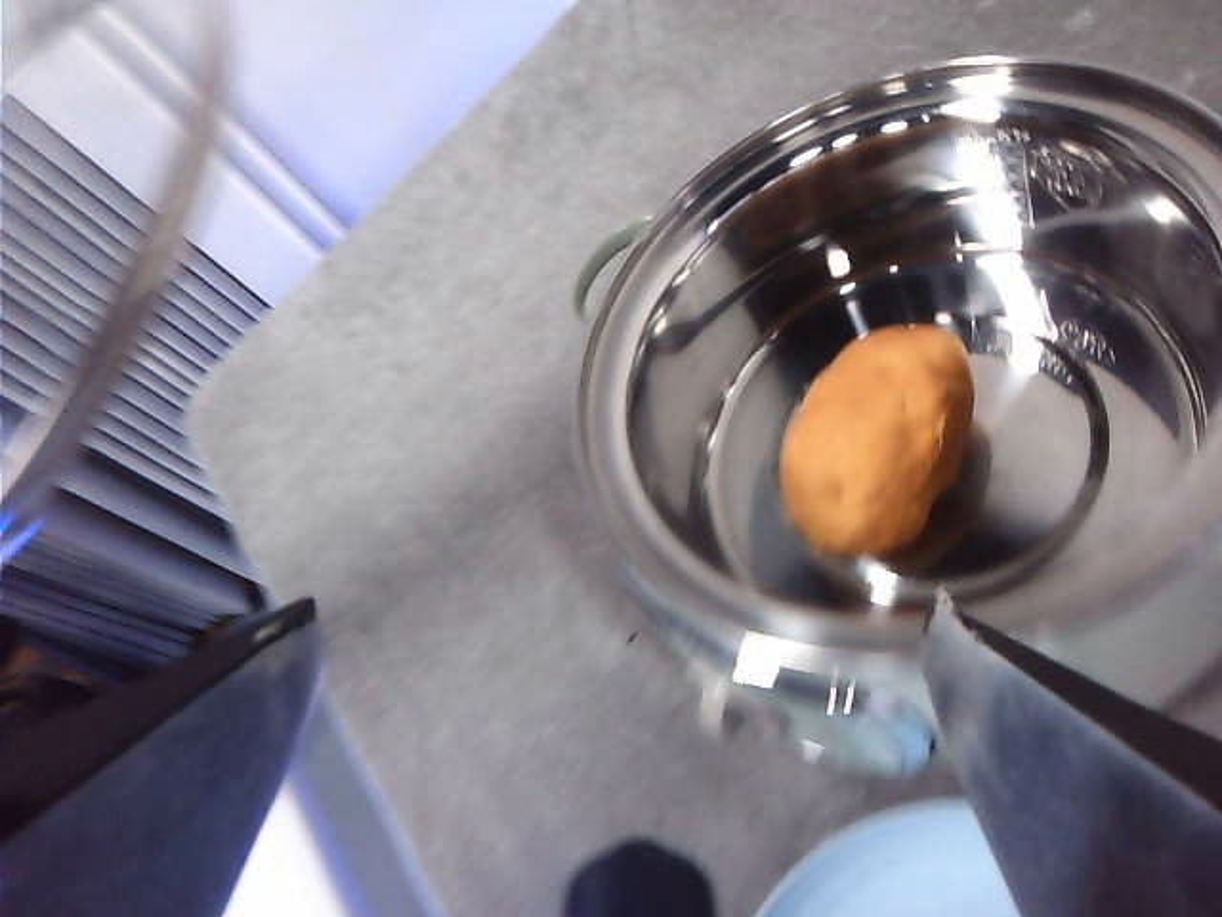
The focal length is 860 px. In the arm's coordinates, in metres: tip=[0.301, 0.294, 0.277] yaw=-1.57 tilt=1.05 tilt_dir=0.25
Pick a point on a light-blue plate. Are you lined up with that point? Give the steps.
Light-blue plate: pixel (909, 860)
Going straight down, the gripper lands at: (884, 890)
Gap right in the image ~ 0.011 m
Gap up in the image ~ 0.009 m
Image right, in the arm's axes = (cos(yaw), sin(yaw)) = (cos(-1.57), sin(-1.57)) = (0.001, -1.000)
Image up, in the arm's axes = (-sin(yaw), cos(yaw)) = (1.000, 0.001)
Move = gap right * image right + gap up * image up = 0.011 * (0.001, -1.000) + 0.009 * (1.000, 0.001) = (0.009, -0.011) m
Goal = tip + move = (0.301, 0.294) + (0.009, -0.011) = (0.310, 0.283) m
Distance to move = sqrt(0.009**2 + (-0.011)**2) = 0.014 m
Lined up (within 0.02 m)? 0.014 < 0.02, so yes
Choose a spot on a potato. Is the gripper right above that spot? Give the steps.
Potato: pixel (875, 438)
Going straight down, the gripper lands at: (884, 890)
Gap right in the image ~ 0.034 m
Gap up in the image ~ 0.129 m
Image right, in the arm's axes = (cos(yaw), sin(yaw)) = (cos(-1.57), sin(-1.57)) = (0.001, -1.000)
Image up, in the arm's axes = (-sin(yaw), cos(yaw)) = (1.000, 0.001)
Move = gap right * image right + gap up * image up = 0.034 * (0.001, -1.000) + 0.129 * (1.000, 0.001) = (0.129, -0.034) m
Goal = tip + move = (0.301, 0.294) + (0.129, -0.034) = (0.430, 0.260) m
Distance to move = sqrt(0.129**2 + (-0.034)**2) = 0.133 m
Lined up (within 0.02 m)? 0.133 >= 0.02, so no
